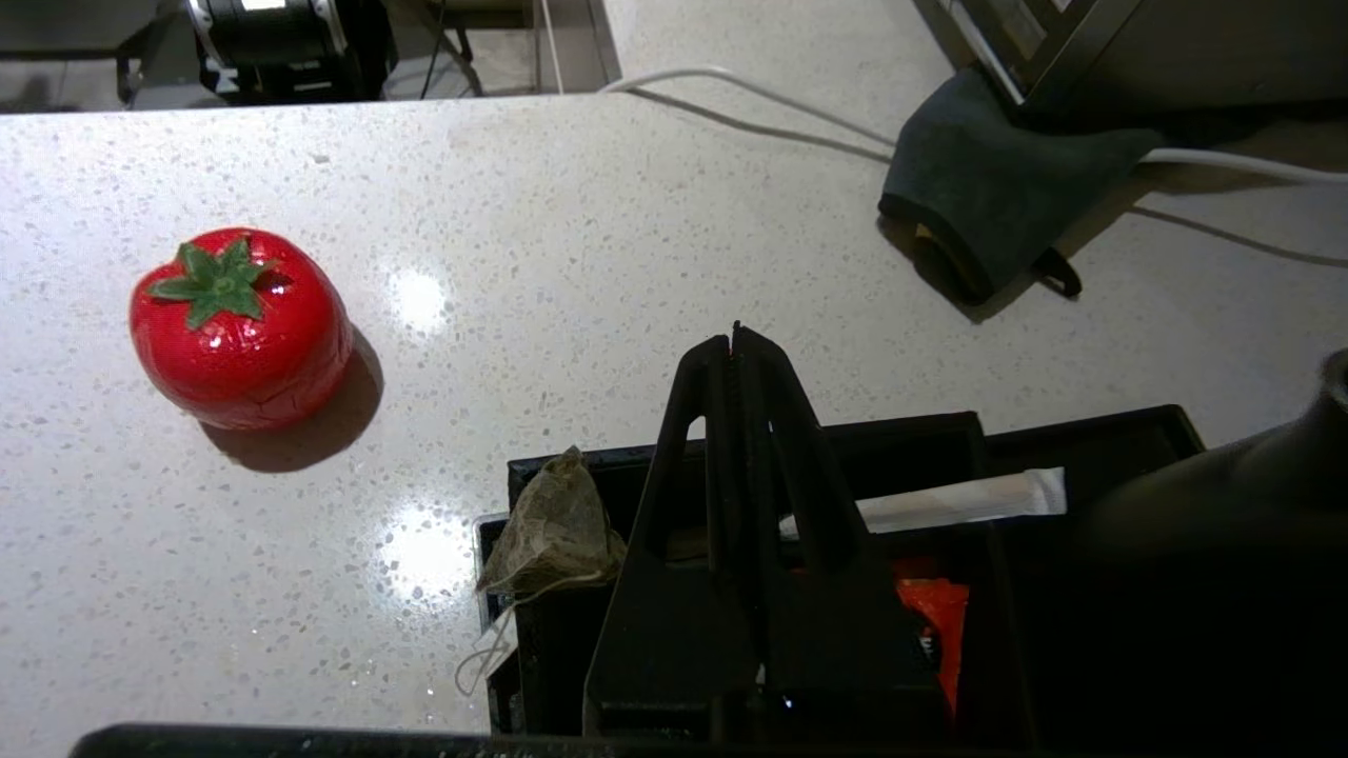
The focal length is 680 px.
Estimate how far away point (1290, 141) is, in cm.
47.9
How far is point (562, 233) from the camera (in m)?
0.364
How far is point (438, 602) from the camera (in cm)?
27.4
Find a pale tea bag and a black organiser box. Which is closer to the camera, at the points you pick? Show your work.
Pale tea bag: at (553, 521), depth ≈ 18.6 cm
Black organiser box: at (948, 442), depth ≈ 24.0 cm
Depths: 18.6 < 24.0
Closer to the camera: pale tea bag
